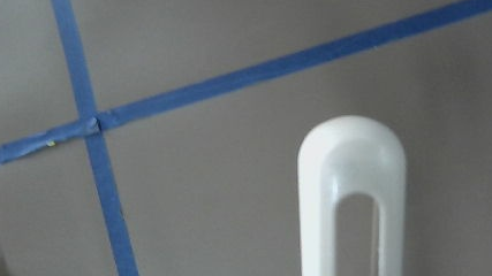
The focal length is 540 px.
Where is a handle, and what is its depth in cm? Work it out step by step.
Location: (352, 155)
Edges: (302, 269), (401, 269)
Size in the image = 401 − 302 = 99 px
True size ≈ 2.4 cm
Distance from the camera = focal length × true size / size in the image = 540 × 2.4 / 99 = 13.1 cm
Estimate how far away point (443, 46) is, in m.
0.276
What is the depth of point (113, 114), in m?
0.281
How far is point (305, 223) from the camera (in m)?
0.130
